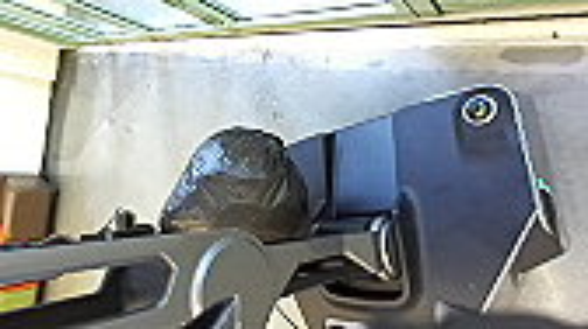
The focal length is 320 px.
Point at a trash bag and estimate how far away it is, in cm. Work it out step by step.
Position in the image: (236, 180)
Endpoints: (180, 175), (305, 189)
Size in pixels = √((305 − 180)² + (189 − 175)²) = 126 px
Actual size ≈ 23.3 cm
Depth = focal length × actual size ÷ size in pixels = 320 × 23.3 ÷ 126 = 59.2 cm
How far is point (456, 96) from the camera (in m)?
0.61
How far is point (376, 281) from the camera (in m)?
0.69
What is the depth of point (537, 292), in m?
0.69
